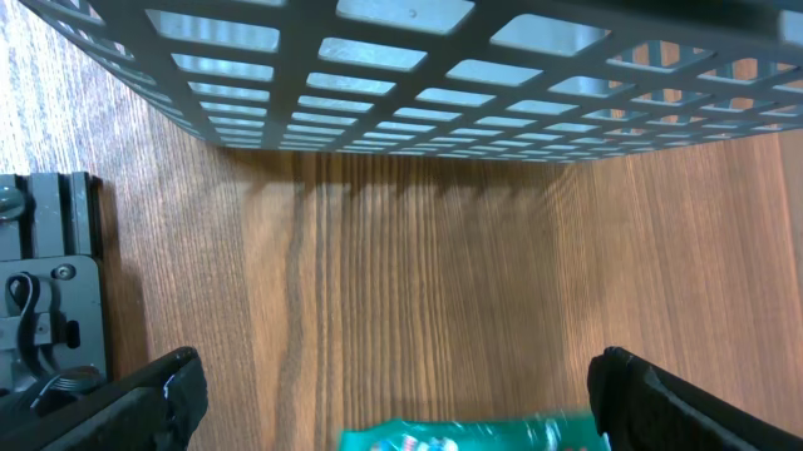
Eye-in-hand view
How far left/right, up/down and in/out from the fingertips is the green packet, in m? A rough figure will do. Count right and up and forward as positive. [0.14, -0.25, 0.17]
